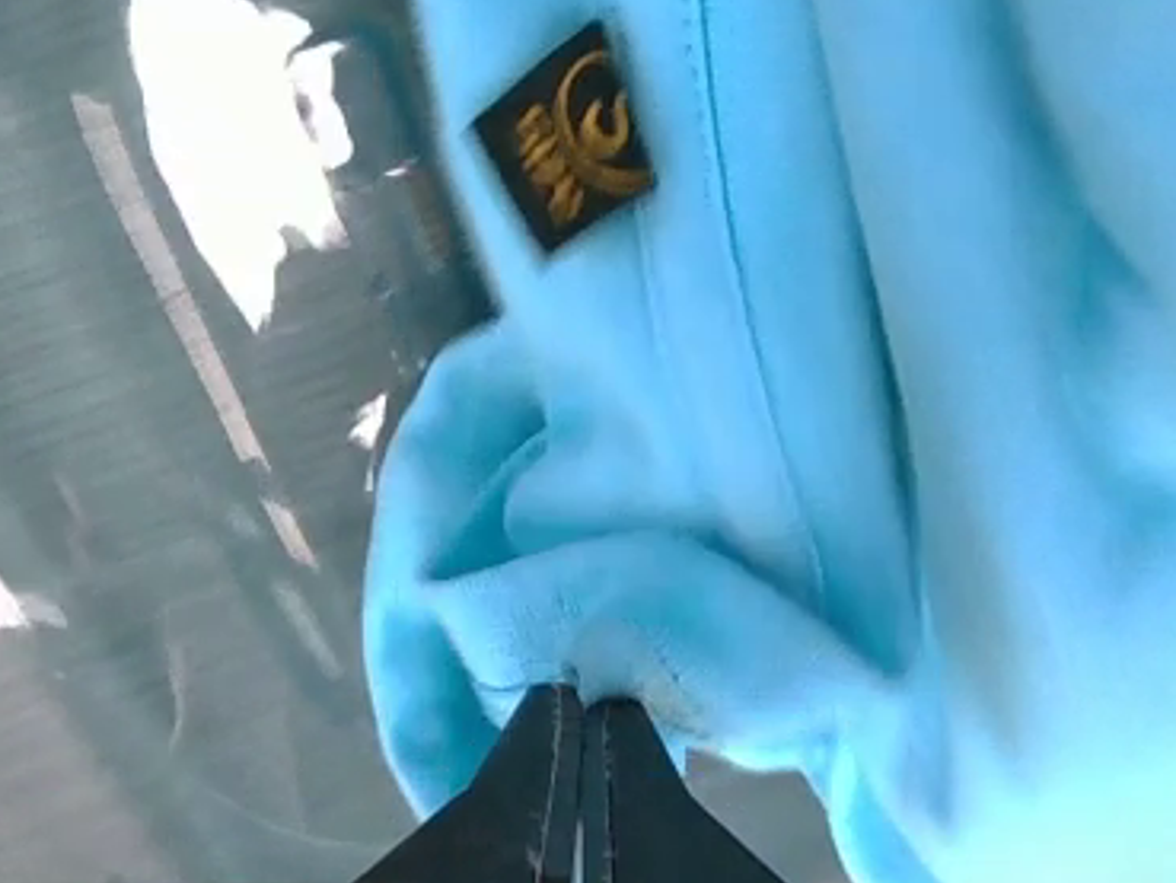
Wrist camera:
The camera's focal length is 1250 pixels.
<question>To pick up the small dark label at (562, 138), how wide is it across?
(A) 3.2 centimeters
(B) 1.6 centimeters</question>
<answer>B</answer>
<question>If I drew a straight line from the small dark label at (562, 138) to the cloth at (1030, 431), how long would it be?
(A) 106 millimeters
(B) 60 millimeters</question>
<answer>B</answer>
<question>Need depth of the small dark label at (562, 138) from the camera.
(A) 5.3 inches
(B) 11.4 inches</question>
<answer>A</answer>
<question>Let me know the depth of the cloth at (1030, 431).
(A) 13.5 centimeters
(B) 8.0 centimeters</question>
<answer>A</answer>
